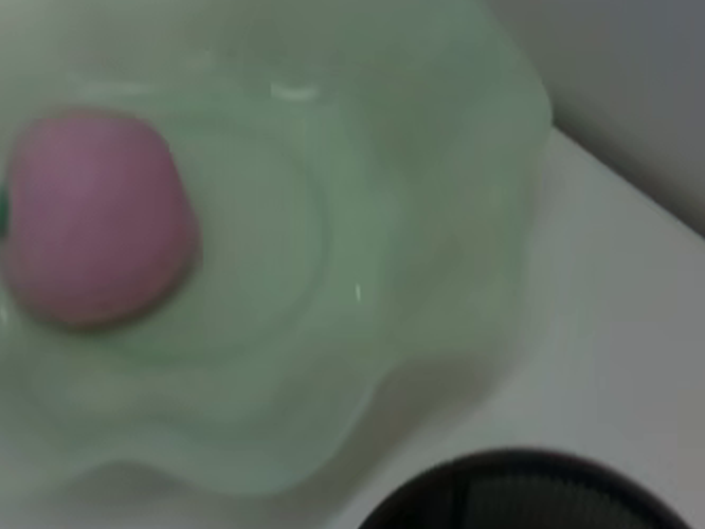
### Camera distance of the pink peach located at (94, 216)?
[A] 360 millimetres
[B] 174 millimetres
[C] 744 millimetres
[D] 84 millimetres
A

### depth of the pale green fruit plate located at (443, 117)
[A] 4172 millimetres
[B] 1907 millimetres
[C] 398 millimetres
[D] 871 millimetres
C

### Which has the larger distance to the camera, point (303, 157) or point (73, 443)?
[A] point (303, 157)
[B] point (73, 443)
A

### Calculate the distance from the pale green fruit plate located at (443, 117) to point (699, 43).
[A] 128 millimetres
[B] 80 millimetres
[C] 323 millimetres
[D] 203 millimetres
B

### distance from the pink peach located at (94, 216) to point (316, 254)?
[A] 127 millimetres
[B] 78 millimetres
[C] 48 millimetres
B

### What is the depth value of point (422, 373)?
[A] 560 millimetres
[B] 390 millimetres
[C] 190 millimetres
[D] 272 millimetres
B

